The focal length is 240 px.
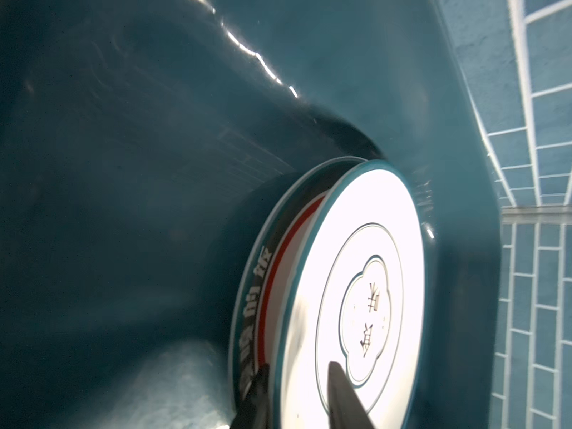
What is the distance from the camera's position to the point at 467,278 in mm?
239

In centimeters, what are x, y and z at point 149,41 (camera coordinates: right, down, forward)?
(-4.6, -5.5, 8.9)

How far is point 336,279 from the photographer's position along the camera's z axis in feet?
0.424

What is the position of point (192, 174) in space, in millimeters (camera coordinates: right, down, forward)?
(-38, -15, 101)

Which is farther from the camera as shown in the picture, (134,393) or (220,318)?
(220,318)

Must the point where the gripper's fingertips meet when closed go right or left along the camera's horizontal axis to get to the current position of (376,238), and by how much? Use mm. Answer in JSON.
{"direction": "right", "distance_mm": 57}

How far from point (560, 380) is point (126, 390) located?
0.814 metres

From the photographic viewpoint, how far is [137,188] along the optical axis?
0.292ft

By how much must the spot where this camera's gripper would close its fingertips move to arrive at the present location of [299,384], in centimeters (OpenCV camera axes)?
(0.2, 1.0, 0.8)

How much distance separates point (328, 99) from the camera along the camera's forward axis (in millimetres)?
133

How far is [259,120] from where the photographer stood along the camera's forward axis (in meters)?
0.119

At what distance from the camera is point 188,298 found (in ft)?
0.323

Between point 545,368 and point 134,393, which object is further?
point 545,368

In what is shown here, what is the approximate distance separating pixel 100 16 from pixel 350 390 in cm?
13.1

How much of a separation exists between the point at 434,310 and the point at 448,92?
21.6 cm

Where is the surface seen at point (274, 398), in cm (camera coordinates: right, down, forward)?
(-0.4, 5.6, 7.5)

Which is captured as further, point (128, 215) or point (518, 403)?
point (518, 403)

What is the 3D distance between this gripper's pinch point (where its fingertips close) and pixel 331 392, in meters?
0.018

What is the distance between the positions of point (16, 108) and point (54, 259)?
39mm

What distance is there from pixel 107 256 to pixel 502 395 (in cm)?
84.7

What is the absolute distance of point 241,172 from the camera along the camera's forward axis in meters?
0.116

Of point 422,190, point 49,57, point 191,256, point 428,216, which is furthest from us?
point 428,216

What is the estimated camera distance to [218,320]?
4.20 inches

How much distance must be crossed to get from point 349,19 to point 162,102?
7.4 cm

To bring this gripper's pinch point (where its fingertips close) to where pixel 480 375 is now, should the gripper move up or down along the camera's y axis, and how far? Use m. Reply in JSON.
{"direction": "down", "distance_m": 0.085}

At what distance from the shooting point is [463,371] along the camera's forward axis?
21.7 centimetres

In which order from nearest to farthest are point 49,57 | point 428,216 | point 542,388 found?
point 49,57 → point 428,216 → point 542,388
